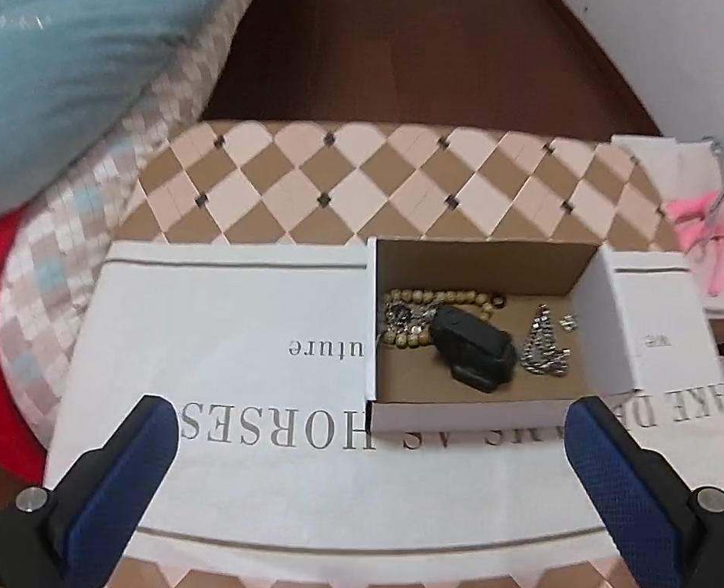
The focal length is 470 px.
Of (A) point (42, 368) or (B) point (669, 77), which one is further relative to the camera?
(B) point (669, 77)

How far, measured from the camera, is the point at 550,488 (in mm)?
301

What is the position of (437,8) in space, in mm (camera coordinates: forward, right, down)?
(1554, 289, -1089)

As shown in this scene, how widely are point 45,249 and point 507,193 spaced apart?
44.8 centimetres

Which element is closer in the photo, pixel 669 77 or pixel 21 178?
pixel 21 178

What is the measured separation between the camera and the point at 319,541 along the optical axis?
0.284 m

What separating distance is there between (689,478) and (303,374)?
0.326 m

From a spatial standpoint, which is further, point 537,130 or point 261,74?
point 261,74

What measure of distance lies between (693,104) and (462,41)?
82.0 cm

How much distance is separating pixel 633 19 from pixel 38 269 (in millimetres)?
1567

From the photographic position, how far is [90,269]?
0.395m

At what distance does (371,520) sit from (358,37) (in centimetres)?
151.2

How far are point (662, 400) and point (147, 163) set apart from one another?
56.1 centimetres

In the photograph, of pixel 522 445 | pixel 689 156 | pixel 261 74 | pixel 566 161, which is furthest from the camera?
pixel 261 74

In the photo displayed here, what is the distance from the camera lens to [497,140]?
1.585 feet

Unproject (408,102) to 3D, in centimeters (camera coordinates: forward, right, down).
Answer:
(122.8, 13.0, -53.0)

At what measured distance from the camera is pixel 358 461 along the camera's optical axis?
12.36 inches

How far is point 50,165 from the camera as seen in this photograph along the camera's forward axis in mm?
378

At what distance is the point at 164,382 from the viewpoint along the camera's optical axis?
34.0 cm

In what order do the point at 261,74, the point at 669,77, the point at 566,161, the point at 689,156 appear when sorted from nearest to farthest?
the point at 566,161 → the point at 689,156 → the point at 669,77 → the point at 261,74

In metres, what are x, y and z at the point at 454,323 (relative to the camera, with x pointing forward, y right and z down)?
(0.308, 0.061, 0.020)

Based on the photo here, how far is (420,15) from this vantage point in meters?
1.517

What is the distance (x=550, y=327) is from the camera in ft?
1.195
